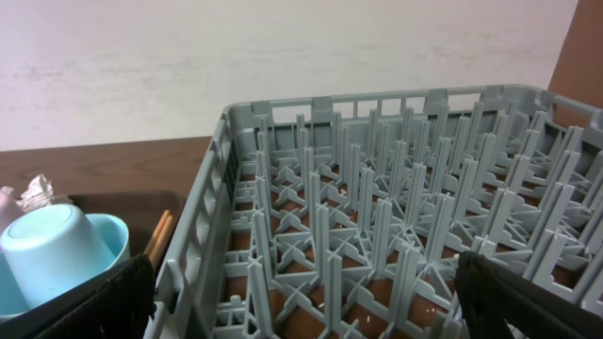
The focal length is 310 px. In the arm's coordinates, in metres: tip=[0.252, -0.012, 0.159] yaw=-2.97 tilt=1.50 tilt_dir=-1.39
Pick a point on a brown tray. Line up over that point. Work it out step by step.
Brown tray: at (137, 206)
Going straight down, the gripper lands: below the image
Error right in the image ~ -0.234 m
Error up in the image ~ 0.270 m
Image right, in the arm's axes = (cos(yaw), sin(yaw)) = (cos(-2.97), sin(-2.97)) = (-0.985, -0.171)
Image up, in the arm's axes = (-sin(yaw), cos(yaw)) = (0.171, -0.985)
Move = error right * image right + error up * image up = -0.234 * (-0.985, -0.171) + 0.270 * (0.171, -0.985) = (0.277, -0.226) m
New position = tip + move = (0.252, -0.012) + (0.277, -0.226) = (0.529, -0.238) m
Distance to move = sqrt(0.277**2 + (-0.226)**2) = 0.357 m
Lined up before the move (within 0.02 m)? 0.357 >= 0.02, so no
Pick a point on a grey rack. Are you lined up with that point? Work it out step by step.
Grey rack: at (342, 201)
Going straight down, the gripper lands: below the image
Error right in the image ~ 0.042 m
Error up in the image ~ 0.257 m
Image right, in the arm's axes = (cos(yaw), sin(yaw)) = (cos(-2.97), sin(-2.97)) = (-0.985, -0.171)
Image up, in the arm's axes = (-sin(yaw), cos(yaw)) = (0.171, -0.985)
Move = error right * image right + error up * image up = 0.042 * (-0.985, -0.171) + 0.257 * (0.171, -0.985) = (0.003, -0.260) m
New position = tip + move = (0.252, -0.012) + (0.003, -0.260) = (0.255, -0.272) m
Distance to move = sqrt(0.003**2 + (-0.260)**2) = 0.260 m
Lined up (within 0.02 m)? 0.260 >= 0.02, so no
